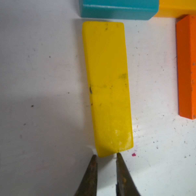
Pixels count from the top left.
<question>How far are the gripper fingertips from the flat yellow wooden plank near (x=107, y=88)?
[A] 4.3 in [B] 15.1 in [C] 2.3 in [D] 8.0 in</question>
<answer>C</answer>
